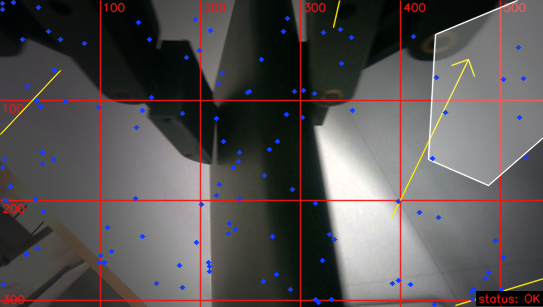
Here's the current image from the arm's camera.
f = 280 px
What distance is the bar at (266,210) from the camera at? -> about 5.8 cm
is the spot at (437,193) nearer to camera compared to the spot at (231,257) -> no
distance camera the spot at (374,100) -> about 16.2 cm
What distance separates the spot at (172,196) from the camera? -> about 26.6 cm
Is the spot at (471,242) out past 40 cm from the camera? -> no
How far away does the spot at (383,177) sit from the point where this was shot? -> about 18.3 cm
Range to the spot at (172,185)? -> about 25.7 cm
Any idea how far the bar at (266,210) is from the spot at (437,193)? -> about 16.0 cm
